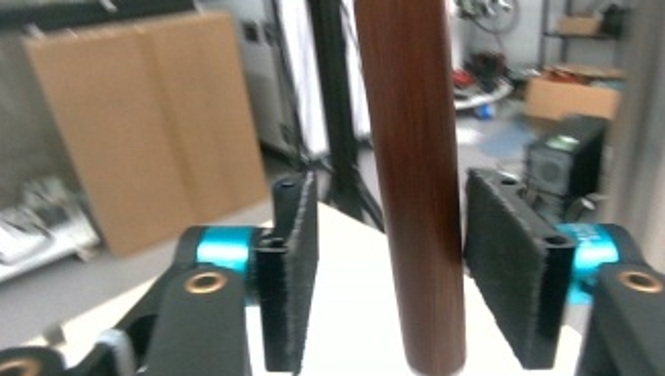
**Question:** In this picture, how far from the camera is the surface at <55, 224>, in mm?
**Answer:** 2014 mm

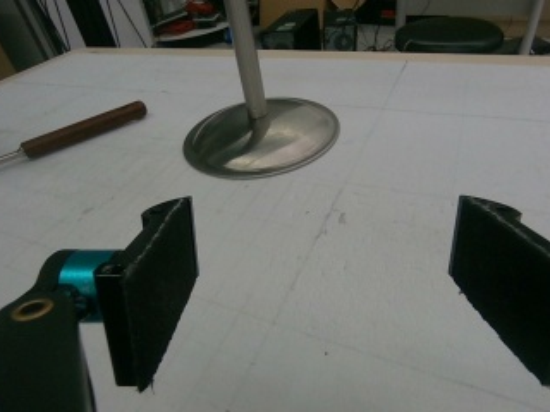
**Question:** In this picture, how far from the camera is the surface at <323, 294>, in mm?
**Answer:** 205 mm

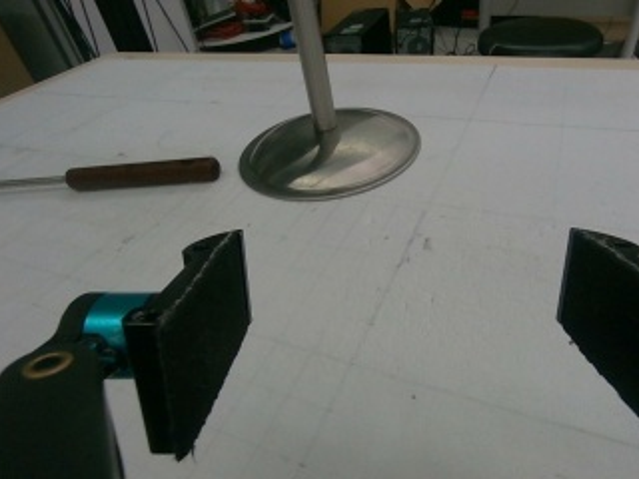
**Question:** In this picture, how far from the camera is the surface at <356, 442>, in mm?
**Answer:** 169 mm

